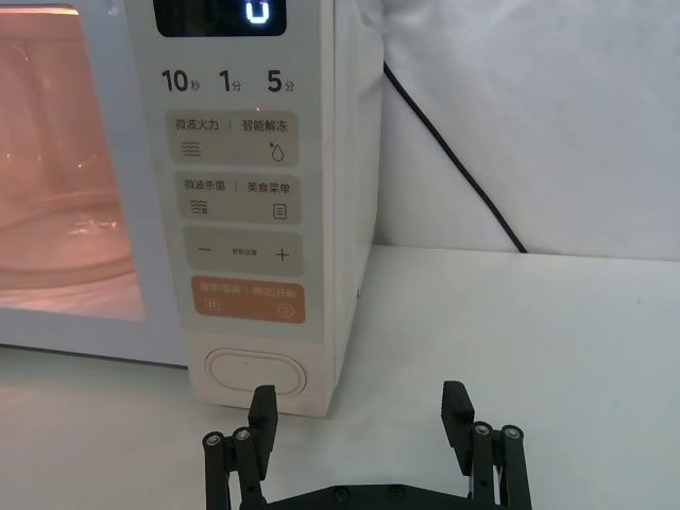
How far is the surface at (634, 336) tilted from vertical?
90 degrees

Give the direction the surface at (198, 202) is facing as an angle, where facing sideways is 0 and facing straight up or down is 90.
2 degrees

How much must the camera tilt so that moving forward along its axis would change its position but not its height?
26 degrees

